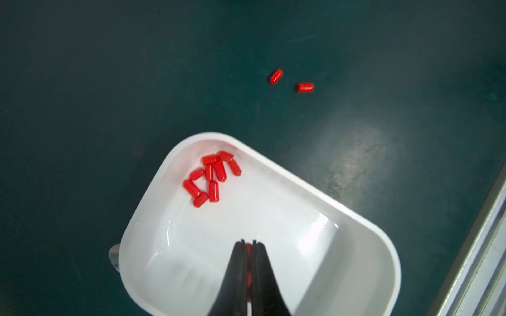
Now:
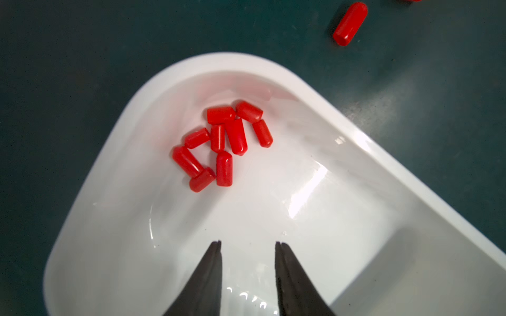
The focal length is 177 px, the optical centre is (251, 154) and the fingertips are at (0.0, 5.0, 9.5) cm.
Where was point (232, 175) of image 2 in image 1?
[219, 195]
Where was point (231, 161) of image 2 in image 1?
[218, 185]
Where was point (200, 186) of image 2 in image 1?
[200, 203]
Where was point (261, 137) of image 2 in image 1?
[234, 170]
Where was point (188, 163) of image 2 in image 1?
[192, 189]
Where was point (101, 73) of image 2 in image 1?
[147, 144]
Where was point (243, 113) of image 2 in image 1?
[223, 158]
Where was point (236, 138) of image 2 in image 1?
[220, 172]
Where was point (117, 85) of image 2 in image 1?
[155, 149]
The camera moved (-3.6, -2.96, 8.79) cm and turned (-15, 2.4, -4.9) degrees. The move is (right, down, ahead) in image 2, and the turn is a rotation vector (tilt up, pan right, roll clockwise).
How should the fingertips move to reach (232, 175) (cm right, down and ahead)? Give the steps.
Match in image 1: (219, 195)
Lens distortion: small, but non-square pixels can throw off triangulation
Estimated depth ≈ 13.3 cm
Right of the camera ≈ -1.4 cm
Down from the camera ≈ 1.4 cm
From the fingertips = (right, down, depth) − fingertips = (-1.4, 1.4, 13.3) − (0.0, 5.0, 9.5) = (-1.4, -3.6, 3.8) cm
If I closed now, would that point be between the fingertips? no
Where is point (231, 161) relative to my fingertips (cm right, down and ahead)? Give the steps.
Match in image 1: (218, 185)
Lens distortion: small
Corrected for the turn = (218, 185) rotated by (15, -2.4, 4.9) degrees = (210, 135)
Disparity in y = 135 − 161 = -26 px
Pixels from centre = 135 − 154 = -19 px
Depth = (focal length × move down − pixels from centre × move ahead) / disparity = (177 × (-2.96) − (-19) × 8.79) / (-26) = (-523.92 − (-167.01)) / (-26) = -356.91 / (-26) = 13.7 cm
Right of the camera = (x − centre x) × depth / focal length = (231 − 251) × 13.7 / 177 = -1.5 cm
Down from the camera = (y − centre y) × depth / focal length = (161 − 154) × 13.7 / 177 = 0.5 cm
From the fingertips = (right, down, depth) − fingertips = (-1.5, 0.5, 13.7) − (0.0, 5.0, 9.5) = (-1.5, -4.5, 4.2) cm
If I closed now, would that point be between the fingertips? no
